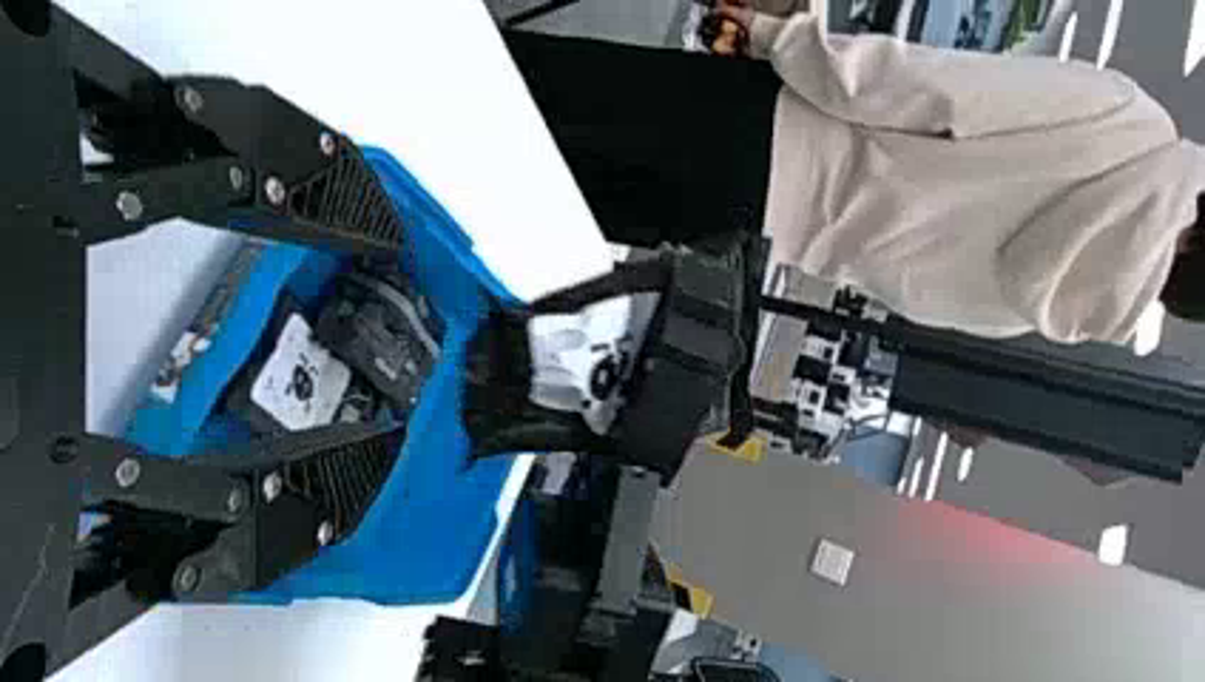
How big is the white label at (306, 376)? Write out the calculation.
Actual size: about 5.1 cm
Endpoints: (282, 422), (322, 347)
Size in pixels = sqrt((322 - 282)^2 + (422 - 347)^2) = 85 px
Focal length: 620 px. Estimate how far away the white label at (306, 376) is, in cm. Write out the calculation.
Depth = focal length * actual size / size in pixels = 620 * 5.1 / 85 = 37.2 cm
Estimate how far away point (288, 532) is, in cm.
13.3
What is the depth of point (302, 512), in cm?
13.7
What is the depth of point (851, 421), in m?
8.029
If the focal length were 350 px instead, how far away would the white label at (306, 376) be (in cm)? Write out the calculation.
Depth = focal length * actual size / size in pixels = 350 * 5.1 / 85 = 21.0 cm
